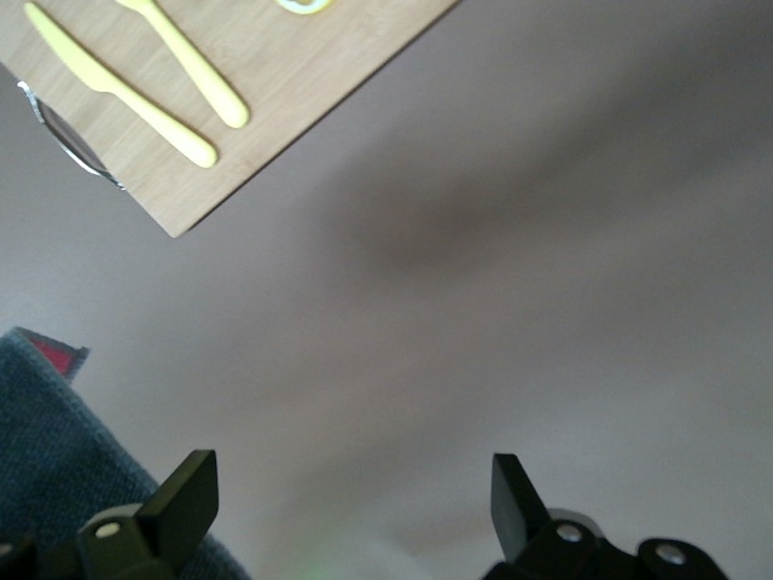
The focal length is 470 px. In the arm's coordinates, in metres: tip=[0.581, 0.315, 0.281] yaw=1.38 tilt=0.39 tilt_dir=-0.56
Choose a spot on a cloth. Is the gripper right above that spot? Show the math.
Cloth: pixel (65, 470)
Spot straight below the gripper: (421, 211)
Offset right in the image ≈ -0.130 m
Offset up in the image ≈ -0.030 m
Image right, in the arm's axes = (cos(yaw), sin(yaw)) = (cos(1.38), sin(1.38)) = (0.190, 0.982)
Image up, in the arm's axes = (-sin(yaw), cos(yaw)) = (-0.982, 0.190)
Move = offset right × image right + offset up × image up = -0.130 × (0.190, 0.982) + (-0.030) × (-0.982, 0.190) = (0.005, -0.133) m
Target = tip + move = (0.581, 0.315) + (0.005, -0.133) = (0.586, 0.182) m
Distance to move = √(0.005² + (-0.133)²) = 0.133 m
Lined up (within 0.02 m)? 0.133 ≥ 0.02, so no
